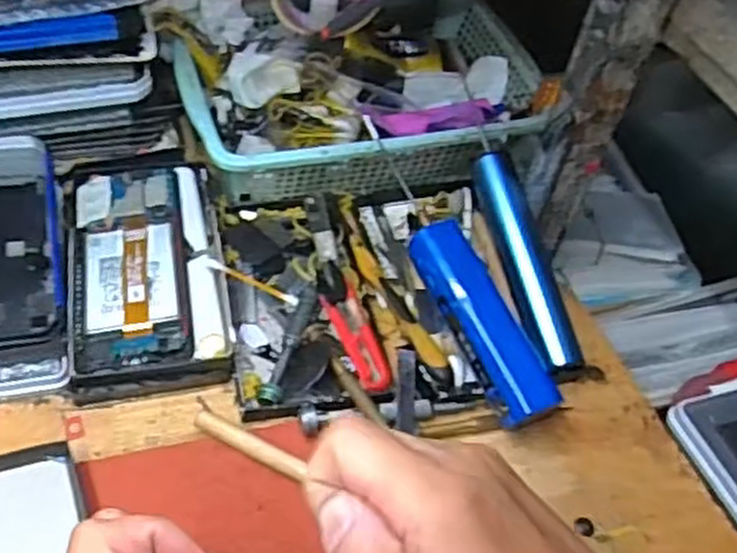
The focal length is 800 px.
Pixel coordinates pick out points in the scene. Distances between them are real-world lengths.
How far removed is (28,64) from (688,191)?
2.134 ft

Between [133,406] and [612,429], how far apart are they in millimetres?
296

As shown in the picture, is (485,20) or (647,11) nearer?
(647,11)

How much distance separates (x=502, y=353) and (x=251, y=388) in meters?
0.15

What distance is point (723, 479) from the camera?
52.9 centimetres

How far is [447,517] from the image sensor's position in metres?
0.25

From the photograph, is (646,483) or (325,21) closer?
(646,483)

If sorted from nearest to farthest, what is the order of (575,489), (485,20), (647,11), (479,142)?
(647,11) → (575,489) → (479,142) → (485,20)

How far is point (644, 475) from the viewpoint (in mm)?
506

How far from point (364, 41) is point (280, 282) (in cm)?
21.9

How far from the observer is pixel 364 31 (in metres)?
0.64

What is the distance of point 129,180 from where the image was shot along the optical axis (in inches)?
21.98

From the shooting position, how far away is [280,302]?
0.55 meters

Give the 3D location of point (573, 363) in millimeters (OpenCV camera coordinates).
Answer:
(126, 54, 526)

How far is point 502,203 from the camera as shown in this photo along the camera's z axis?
1.826 feet

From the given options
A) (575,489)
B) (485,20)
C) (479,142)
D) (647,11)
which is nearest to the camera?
(647,11)

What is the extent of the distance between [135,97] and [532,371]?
33.7 centimetres

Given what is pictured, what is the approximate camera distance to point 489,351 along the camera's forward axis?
1.623 feet

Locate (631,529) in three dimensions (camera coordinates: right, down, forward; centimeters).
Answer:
(14.5, 14.2, 48.3)

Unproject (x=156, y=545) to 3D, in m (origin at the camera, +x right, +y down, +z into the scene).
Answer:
(-0.071, 0.089, 0.265)

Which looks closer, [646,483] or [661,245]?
[646,483]

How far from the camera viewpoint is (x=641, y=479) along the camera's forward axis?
503mm

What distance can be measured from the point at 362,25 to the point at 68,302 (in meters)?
0.32
